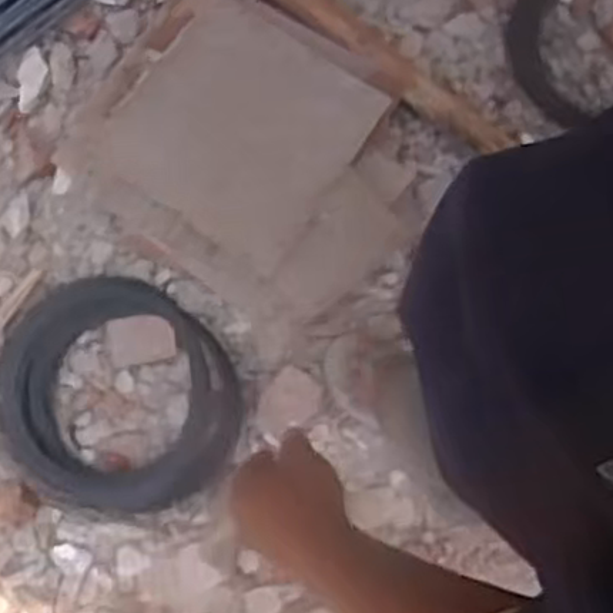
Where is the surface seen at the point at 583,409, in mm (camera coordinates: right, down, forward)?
(135, 49, 487)

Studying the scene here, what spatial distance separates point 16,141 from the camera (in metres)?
1.420

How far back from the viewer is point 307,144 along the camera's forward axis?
4.216 feet

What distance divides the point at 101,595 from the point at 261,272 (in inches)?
19.87

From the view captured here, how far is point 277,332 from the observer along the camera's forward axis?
4.451 ft

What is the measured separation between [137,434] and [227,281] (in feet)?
0.826

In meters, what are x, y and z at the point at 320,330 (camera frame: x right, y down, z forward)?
(0.018, 0.030, 1.383)

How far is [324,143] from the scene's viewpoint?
50.93 inches

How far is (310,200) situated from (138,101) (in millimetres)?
278

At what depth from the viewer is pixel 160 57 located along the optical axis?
4.312 feet

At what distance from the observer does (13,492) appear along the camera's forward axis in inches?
54.93

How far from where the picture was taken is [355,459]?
137.9 centimetres

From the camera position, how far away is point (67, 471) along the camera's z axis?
1362 millimetres

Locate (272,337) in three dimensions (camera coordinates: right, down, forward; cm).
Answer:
(-4.8, 4.0, 136.8)

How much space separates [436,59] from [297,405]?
1.750ft

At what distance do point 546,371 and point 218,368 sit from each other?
93.5 cm

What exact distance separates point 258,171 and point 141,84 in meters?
0.217

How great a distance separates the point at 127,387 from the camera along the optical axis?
1.413 metres
